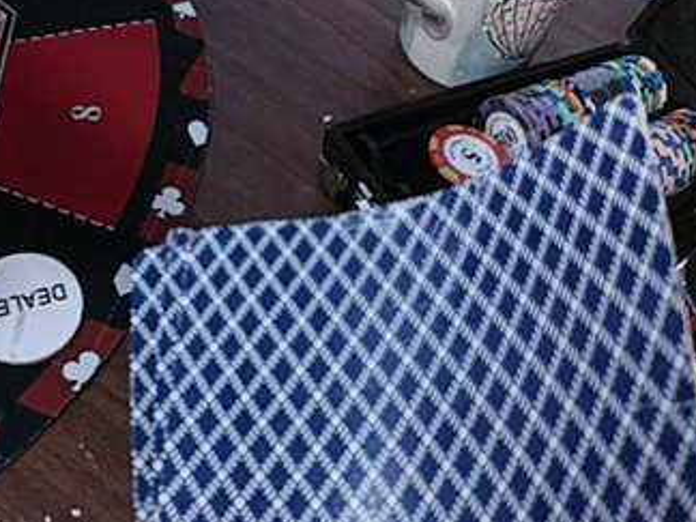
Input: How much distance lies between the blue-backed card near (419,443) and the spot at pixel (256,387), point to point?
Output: About 20 millimeters.
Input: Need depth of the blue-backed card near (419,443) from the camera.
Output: About 73 millimeters.
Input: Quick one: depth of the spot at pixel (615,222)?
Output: About 73 millimeters.
